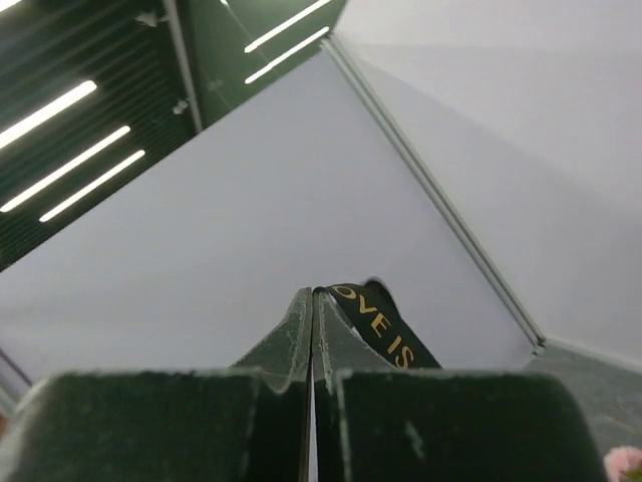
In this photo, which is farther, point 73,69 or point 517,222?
point 73,69

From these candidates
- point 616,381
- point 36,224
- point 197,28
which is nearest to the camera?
point 616,381

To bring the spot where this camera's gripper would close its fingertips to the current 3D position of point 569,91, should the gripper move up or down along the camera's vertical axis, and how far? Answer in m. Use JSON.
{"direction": "up", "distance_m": 0.229}

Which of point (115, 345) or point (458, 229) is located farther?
point (458, 229)

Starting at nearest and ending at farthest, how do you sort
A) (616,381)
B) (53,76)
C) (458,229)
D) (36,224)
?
1. (616,381)
2. (458,229)
3. (53,76)
4. (36,224)

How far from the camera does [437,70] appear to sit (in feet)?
2.37

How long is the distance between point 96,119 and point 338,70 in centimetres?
227.3

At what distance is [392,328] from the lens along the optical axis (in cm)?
15.9

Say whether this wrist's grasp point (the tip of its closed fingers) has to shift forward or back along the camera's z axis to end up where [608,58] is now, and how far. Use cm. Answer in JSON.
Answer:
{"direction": "forward", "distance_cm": 32.6}

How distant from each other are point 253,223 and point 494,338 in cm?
70.0

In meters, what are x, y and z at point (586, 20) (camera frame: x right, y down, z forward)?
(0.322, -0.266, 0.468)

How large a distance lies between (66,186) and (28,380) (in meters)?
2.82

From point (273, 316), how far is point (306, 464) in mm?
856

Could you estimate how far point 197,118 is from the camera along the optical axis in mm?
3433

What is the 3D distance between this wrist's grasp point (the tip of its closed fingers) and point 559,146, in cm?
62.0

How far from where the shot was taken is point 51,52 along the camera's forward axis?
6.031ft

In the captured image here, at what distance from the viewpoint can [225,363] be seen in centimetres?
88.3

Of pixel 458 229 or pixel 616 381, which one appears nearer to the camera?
pixel 616 381

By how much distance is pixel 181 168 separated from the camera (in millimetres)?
851

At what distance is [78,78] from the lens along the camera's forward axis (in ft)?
6.91

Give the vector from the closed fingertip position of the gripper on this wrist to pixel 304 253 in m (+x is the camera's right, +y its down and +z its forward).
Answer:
(-0.033, 0.006, 0.774)

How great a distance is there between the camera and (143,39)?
85.07 inches

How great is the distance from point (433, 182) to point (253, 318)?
0.55 m

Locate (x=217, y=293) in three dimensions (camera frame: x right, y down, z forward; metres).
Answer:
(-0.229, 0.116, 0.878)

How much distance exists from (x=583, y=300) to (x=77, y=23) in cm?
223.7

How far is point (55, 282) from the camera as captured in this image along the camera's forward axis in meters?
0.80

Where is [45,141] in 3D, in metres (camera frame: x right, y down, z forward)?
(-1.706, -0.629, 2.418)
